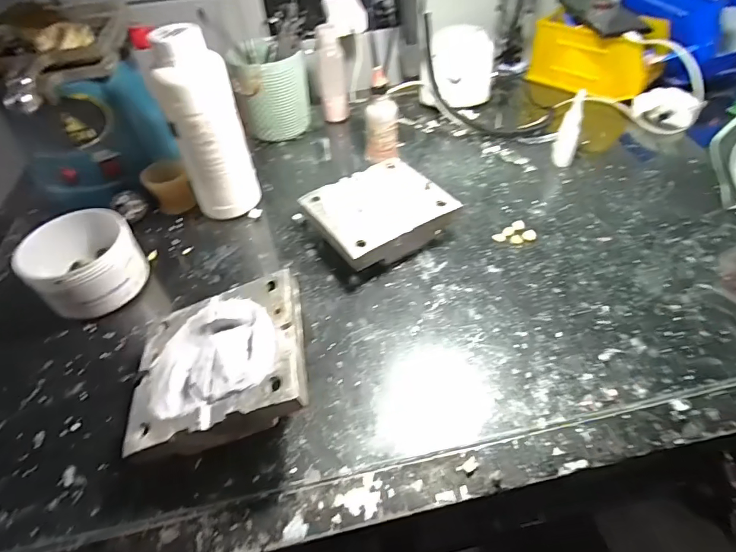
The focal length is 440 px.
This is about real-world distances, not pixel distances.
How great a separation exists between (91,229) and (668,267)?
0.566 metres

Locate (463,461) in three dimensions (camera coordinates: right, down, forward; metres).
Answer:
(0.068, 0.131, 0.308)

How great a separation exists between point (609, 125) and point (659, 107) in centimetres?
7.4

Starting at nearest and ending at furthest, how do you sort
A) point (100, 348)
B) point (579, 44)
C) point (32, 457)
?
1. point (32, 457)
2. point (100, 348)
3. point (579, 44)

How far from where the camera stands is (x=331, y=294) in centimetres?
42.1

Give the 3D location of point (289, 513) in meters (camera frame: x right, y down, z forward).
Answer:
(-0.053, 0.160, 0.294)

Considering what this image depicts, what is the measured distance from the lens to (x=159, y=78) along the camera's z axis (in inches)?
15.41

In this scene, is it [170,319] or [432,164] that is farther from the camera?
[432,164]

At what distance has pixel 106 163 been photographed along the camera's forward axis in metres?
0.491

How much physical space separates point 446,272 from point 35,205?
0.476 meters

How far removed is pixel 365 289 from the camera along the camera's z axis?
1.389ft

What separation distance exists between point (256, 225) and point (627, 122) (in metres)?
0.552

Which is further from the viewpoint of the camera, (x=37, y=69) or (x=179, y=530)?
(x=37, y=69)

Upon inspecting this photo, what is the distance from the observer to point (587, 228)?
468 millimetres

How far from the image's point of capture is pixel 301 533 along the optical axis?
285mm

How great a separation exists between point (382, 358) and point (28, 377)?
12.06 inches

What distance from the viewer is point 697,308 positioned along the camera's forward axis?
38.6cm

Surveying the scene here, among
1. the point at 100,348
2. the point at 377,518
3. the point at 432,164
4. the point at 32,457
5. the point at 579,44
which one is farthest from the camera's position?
the point at 579,44

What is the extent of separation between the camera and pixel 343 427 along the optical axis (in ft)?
1.083

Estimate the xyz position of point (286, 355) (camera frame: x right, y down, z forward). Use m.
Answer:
(-0.055, 0.054, 0.294)

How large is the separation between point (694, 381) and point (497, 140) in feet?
1.207

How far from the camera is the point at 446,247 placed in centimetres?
45.6

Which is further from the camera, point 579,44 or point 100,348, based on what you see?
point 579,44
